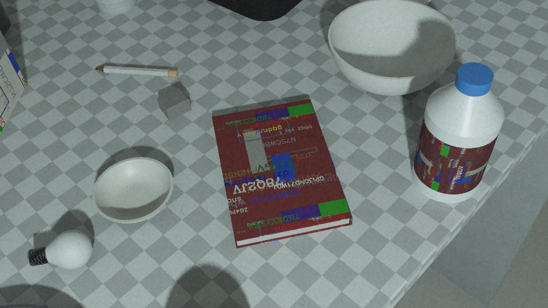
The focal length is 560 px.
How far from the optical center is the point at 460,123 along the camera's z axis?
49.7 cm

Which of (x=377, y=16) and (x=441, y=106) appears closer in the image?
(x=441, y=106)

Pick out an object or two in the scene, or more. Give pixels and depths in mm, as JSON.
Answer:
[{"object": "book", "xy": [278, 173], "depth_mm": 592}, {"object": "pencil", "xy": [139, 71], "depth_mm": 717}, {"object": "bulb", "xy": [63, 251], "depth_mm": 521}, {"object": "bowl", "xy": [133, 190], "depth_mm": 600}]

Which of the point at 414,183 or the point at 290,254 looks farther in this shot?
the point at 414,183

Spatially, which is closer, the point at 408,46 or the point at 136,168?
the point at 136,168

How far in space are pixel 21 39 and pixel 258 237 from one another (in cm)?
47.7

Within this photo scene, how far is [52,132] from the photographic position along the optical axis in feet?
2.188

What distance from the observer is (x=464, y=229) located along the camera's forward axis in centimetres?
122.5

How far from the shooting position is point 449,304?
1350 millimetres

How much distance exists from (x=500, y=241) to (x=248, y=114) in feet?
2.457

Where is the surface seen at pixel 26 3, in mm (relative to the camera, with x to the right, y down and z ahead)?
(-369, -224, 841)

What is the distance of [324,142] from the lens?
618 mm

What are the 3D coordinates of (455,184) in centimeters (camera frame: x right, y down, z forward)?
(17.7, 3.0, 55.0)

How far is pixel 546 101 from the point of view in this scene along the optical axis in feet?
2.163

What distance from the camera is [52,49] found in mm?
768

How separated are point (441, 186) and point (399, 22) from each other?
25.5cm

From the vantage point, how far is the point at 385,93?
0.643 m

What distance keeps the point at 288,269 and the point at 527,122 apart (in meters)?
0.327
